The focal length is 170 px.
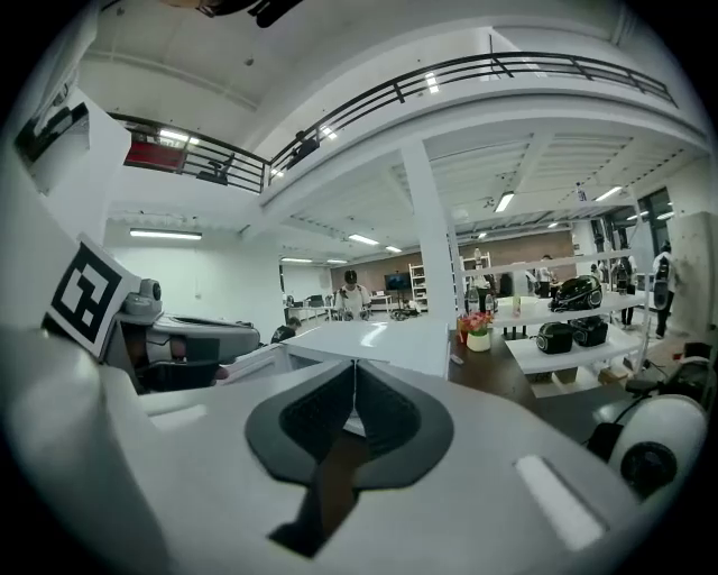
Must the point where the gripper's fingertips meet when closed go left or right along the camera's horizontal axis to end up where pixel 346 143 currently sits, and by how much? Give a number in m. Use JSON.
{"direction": "left", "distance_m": 0.114}

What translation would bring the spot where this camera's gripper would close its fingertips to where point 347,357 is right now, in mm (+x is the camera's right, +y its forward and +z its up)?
(-16, 232, -104)

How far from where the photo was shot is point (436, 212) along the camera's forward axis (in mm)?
1157

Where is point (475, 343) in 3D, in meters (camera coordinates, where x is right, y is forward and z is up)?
(0.561, 0.696, -0.289)

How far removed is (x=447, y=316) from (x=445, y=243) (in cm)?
54.0

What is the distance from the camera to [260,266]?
140.94 inches

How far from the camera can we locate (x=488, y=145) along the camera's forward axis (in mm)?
1329

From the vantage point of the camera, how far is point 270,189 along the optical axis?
6.966 feet

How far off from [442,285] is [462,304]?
0.784ft

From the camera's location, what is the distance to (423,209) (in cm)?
120.8

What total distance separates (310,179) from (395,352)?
2.140m

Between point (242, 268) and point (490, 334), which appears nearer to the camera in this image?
point (490, 334)

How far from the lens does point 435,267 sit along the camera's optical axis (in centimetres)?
119.7

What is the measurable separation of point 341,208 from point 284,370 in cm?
295.9

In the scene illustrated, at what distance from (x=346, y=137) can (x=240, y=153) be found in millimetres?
2279

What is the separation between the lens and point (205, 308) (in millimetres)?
2476

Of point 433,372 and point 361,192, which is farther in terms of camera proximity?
point 361,192

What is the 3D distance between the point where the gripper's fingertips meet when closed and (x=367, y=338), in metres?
0.340

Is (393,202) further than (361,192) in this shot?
Yes

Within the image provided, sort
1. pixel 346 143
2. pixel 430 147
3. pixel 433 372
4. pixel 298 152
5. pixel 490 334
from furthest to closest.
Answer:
pixel 298 152 → pixel 346 143 → pixel 430 147 → pixel 490 334 → pixel 433 372

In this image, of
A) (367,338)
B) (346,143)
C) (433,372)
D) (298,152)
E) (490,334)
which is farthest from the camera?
(298,152)

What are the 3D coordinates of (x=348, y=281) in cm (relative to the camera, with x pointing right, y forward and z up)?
(-15.6, 267.8, 2.4)

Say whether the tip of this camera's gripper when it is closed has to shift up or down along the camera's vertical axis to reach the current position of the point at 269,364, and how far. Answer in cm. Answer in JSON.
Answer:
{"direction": "down", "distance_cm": 16.4}

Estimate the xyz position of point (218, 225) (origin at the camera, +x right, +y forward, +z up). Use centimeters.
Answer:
(-268.2, 262.3, 110.5)

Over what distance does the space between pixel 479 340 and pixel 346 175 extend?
5.978 ft

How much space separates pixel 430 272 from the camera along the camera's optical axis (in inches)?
48.05

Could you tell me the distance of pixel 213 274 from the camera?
2668mm
